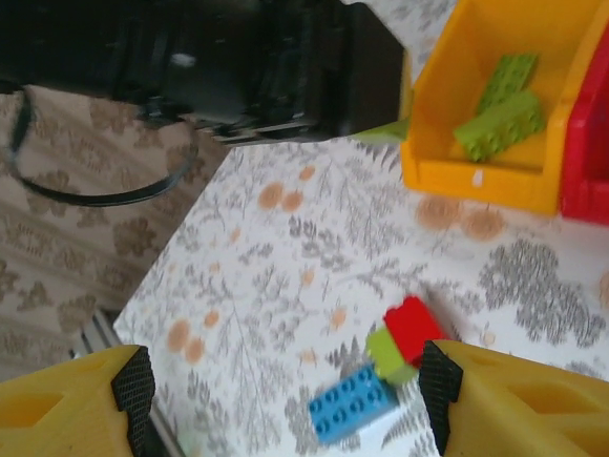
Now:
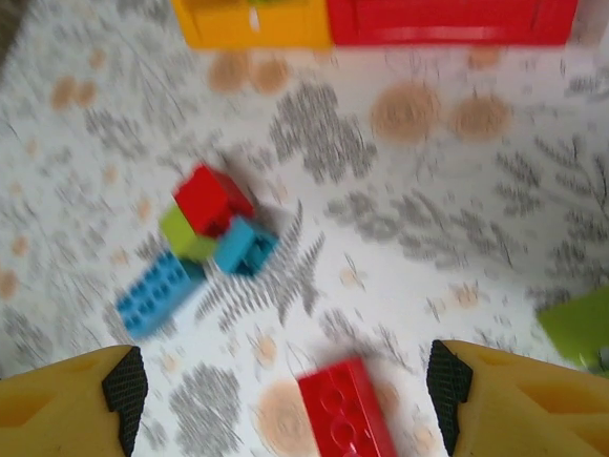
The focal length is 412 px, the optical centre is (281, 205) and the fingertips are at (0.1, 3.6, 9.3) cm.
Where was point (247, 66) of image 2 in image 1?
[458, 210]
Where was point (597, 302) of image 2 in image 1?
out of view
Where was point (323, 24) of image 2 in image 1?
[553, 196]
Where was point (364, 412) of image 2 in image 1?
out of view
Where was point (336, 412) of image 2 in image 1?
out of view
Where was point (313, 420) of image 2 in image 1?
out of view
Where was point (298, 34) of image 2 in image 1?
[523, 198]
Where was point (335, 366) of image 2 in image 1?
out of view
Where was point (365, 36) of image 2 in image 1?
[599, 215]
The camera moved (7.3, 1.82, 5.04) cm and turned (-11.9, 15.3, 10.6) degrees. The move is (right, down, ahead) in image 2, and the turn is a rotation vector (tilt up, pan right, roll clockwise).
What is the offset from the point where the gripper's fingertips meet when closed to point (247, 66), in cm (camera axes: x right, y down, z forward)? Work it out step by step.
Match in image 1: (458, 210)
Lens distortion: small
Without the rotation = (458, 210) rotated by (11.9, -15.3, -10.6) degrees = (332, 105)
Disparity in x = 332 - 247 = 85 px
Pixels from centre = 332 - 281 = 51 px
Depth = (focal length * move right - pixels from centre * move ahead) / disparity = (412 * 7.3 - 51 * 5.04) / 85 = (3007.6 - 257.04) / 85 = 2750.56 / 85 = 32.4 cm
Right of the camera = (x - centre x) * depth / focal length = (247 - 281) * 32.4 / 412 = -2.7 cm
Down from the camera = (y - centre y) * depth / focal length = (66 - 205) * 32.4 / 412 = -10.9 cm
Offset = (right, down, depth) - fingertips = (-2.7, -10.9, 32.4) - (0.1, 3.6, 9.3) = (-2.8, -14.5, 23.1) cm
Between the fingers? no
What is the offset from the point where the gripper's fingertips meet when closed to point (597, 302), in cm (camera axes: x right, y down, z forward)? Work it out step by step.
Match in image 1: out of view, so can't triangulate
Estimated depth: about 15.9 cm
Right of the camera: about 12.4 cm
Down from the camera: about 3.8 cm
Offset = (right, down, depth) - fingertips = (12.4, 3.8, 15.9) - (0.1, 3.6, 9.3) = (12.3, 0.2, 6.6) cm
Between the fingers? no
